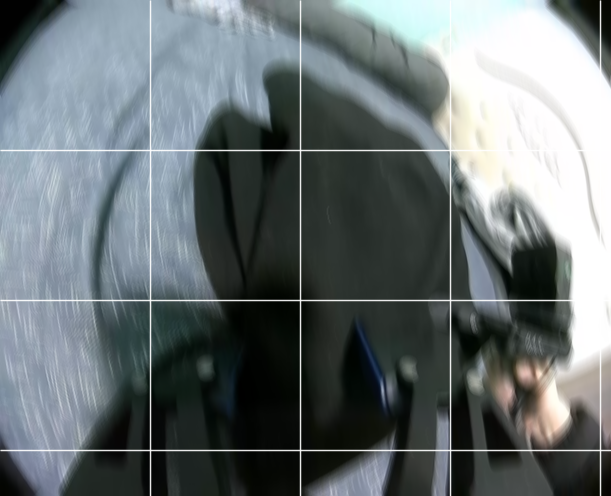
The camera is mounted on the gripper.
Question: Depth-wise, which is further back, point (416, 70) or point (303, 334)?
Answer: Point (416, 70)

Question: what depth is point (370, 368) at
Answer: 7.7 cm

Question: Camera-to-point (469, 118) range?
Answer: 65.2 cm

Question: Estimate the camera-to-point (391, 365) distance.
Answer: 7.4 cm

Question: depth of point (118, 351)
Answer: 6.7 cm

